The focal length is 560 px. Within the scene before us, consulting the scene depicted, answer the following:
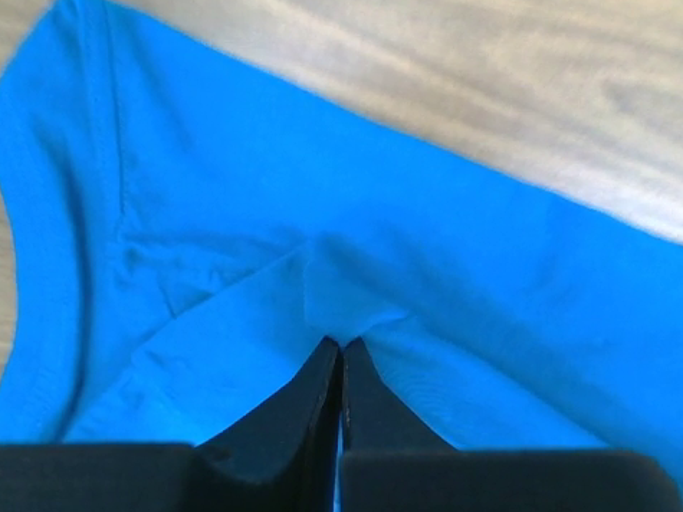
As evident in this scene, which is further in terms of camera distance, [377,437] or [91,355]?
[91,355]

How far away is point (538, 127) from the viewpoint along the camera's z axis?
0.622 ft

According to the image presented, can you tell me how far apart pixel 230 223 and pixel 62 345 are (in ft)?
0.259

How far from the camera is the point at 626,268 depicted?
19.4 cm

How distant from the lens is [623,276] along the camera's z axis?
19.5 cm

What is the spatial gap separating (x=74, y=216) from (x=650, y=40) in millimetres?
204

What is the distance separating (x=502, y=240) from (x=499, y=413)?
0.064 meters

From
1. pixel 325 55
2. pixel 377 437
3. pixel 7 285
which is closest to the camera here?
pixel 377 437

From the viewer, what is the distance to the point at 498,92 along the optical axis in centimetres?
18.8

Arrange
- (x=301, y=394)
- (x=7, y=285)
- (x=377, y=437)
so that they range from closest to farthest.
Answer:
(x=377, y=437) → (x=301, y=394) → (x=7, y=285)

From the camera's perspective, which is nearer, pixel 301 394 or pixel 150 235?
pixel 301 394

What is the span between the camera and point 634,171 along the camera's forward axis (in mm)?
190

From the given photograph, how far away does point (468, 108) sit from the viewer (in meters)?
0.190

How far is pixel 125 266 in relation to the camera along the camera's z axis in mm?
202

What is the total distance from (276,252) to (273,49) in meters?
0.068

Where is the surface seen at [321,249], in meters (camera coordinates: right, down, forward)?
(-0.007, -0.002, 0.198)

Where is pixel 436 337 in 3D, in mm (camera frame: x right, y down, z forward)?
(34, 29, 201)

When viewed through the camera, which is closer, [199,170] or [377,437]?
[377,437]

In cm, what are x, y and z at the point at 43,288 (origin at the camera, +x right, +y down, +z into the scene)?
(-10.8, 1.2, 20.7)

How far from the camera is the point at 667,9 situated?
0.590 feet

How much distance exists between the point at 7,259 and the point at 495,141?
180 mm

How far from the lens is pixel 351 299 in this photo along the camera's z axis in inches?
7.70

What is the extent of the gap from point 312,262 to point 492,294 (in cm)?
6.5
